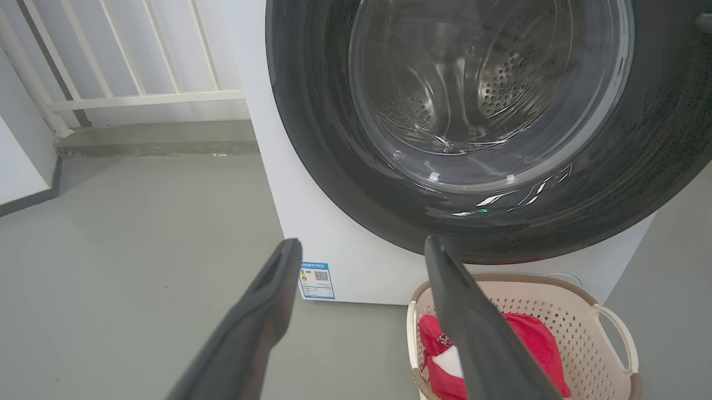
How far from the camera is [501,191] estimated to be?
1.539 feet

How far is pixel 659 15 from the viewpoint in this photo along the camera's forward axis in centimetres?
31.9

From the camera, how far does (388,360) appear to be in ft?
1.831

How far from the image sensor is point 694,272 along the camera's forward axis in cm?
70.0

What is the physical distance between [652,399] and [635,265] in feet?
1.139

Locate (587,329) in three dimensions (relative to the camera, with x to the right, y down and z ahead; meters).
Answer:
(0.393, 0.218, 0.502)

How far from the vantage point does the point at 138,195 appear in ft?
3.392

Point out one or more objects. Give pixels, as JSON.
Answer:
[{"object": "white railing", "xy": [148, 99]}]

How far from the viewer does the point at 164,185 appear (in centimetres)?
108.1

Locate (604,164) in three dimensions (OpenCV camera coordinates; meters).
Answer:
(0.332, -0.048, 0.409)

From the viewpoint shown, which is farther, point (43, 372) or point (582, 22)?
point (43, 372)

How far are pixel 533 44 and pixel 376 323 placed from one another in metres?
0.533

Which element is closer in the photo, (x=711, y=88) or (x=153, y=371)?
(x=711, y=88)

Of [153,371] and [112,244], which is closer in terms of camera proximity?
[153,371]

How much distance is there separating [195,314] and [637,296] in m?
0.958

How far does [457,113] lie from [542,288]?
1.100ft

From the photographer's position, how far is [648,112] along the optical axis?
0.367 m

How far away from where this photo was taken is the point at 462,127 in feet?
1.547
